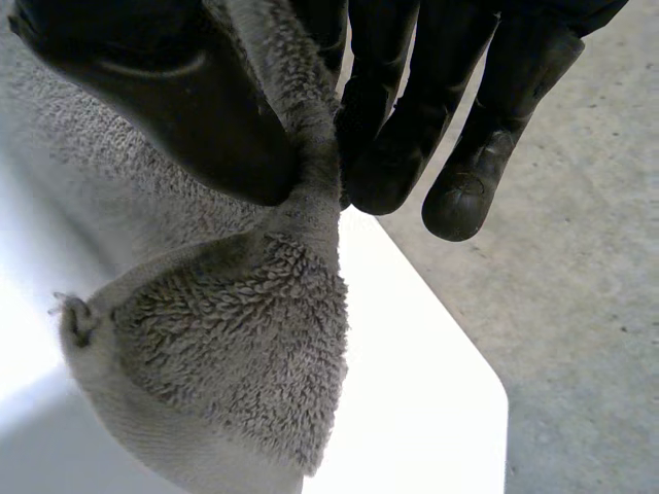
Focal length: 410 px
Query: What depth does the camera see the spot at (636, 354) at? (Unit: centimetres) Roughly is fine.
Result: 62
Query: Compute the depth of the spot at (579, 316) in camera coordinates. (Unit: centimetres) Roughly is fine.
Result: 64
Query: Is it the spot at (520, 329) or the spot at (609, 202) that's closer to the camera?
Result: spot at (609, 202)
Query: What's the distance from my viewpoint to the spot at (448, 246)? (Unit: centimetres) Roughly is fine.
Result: 71
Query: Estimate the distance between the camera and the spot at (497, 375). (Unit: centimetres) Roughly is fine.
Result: 72
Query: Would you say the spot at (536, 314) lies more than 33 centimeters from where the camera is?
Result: Yes
